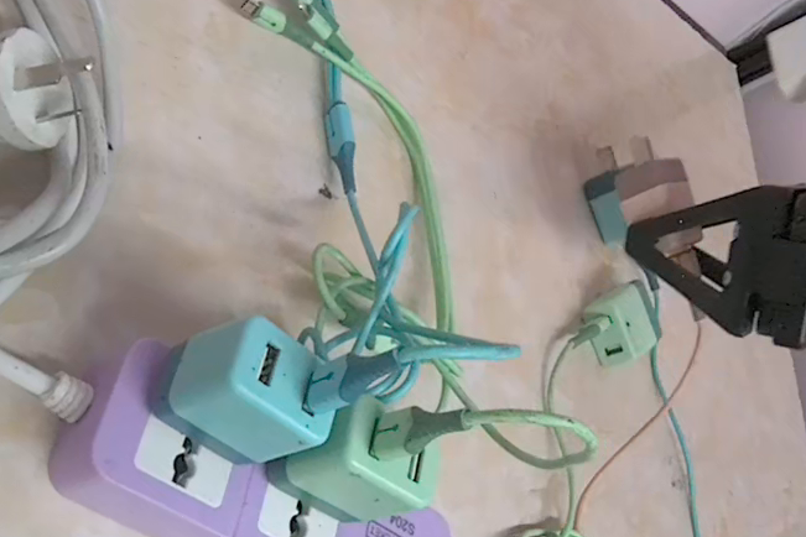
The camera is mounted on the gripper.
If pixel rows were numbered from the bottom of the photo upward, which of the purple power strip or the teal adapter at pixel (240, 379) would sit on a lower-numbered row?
the purple power strip
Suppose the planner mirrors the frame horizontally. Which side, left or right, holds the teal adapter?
right
